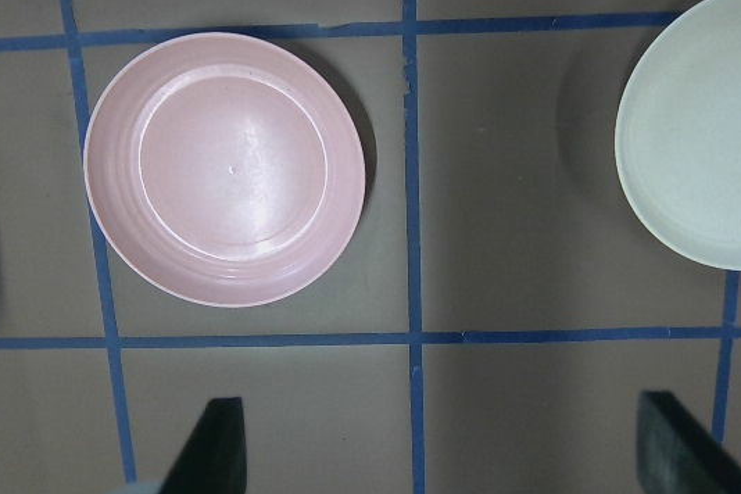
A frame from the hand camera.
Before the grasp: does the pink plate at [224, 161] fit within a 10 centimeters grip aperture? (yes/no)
no
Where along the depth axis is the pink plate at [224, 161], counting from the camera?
around 483 millimeters
